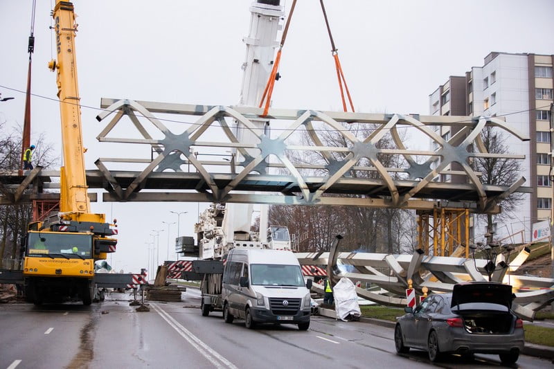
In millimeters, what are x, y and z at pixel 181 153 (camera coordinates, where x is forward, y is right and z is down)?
(30078, -4081, -1326)

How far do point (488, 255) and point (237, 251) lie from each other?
821cm

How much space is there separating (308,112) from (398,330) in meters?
16.3

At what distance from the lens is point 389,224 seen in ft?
172

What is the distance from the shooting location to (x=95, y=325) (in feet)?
68.1

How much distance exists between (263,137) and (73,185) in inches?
322

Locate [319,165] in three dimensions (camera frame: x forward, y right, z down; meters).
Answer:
(31.95, 1.93, -0.85)

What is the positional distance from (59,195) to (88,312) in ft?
20.5

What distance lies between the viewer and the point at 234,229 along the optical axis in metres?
32.4

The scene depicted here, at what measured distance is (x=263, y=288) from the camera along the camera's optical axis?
21344 mm

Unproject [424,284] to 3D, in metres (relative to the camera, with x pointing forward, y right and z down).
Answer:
(23.94, 4.98, 3.40)

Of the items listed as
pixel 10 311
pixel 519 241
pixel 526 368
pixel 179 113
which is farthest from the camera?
pixel 519 241

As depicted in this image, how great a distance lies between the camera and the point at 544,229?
1425 inches

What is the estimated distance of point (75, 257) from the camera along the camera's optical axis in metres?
25.8

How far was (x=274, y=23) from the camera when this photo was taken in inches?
1219

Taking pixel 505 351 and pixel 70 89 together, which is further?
pixel 70 89

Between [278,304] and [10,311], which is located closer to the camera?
[278,304]

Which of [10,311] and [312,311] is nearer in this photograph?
[10,311]

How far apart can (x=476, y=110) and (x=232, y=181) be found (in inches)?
2088

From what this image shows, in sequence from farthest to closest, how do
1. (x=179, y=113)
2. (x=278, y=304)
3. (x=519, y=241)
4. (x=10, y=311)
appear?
(x=519, y=241)
(x=179, y=113)
(x=10, y=311)
(x=278, y=304)

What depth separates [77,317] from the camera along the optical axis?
2366cm

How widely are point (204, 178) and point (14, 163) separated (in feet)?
65.7

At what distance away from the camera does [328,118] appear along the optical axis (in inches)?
1222
